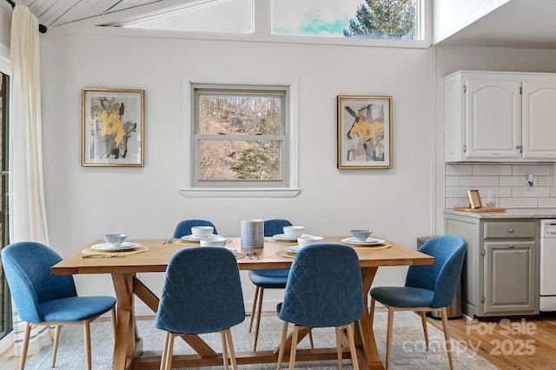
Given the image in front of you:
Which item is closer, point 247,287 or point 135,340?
point 135,340

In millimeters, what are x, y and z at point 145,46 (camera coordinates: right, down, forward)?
(-1133, -1185, 4012)

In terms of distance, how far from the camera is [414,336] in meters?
3.46

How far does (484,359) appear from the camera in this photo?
3.04m

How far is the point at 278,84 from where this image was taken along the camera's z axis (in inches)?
165

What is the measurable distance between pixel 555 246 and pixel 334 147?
2.00 m

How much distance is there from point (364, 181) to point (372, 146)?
13.0 inches

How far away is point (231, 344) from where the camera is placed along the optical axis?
232cm

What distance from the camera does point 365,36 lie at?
14.2 ft

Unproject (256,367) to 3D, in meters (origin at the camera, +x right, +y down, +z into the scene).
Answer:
(-0.13, 1.14, 2.91)

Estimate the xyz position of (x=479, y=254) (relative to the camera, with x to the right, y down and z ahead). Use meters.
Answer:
(1.63, 0.56, 3.77)

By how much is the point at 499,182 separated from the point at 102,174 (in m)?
3.60

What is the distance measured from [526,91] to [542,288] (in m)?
1.71

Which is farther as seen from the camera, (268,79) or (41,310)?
(268,79)

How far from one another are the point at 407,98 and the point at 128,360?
10.5 ft

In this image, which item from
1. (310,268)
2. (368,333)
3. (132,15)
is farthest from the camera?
(132,15)

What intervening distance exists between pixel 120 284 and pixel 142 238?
1439 mm

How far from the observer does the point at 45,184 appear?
3.91 metres

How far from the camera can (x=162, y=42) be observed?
4035mm

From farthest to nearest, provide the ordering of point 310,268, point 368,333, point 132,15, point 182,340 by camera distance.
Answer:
point 132,15, point 182,340, point 368,333, point 310,268

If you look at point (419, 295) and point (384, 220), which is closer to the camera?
point (419, 295)

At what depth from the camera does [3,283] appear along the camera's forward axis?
333cm

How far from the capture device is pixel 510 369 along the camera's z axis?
2881 mm
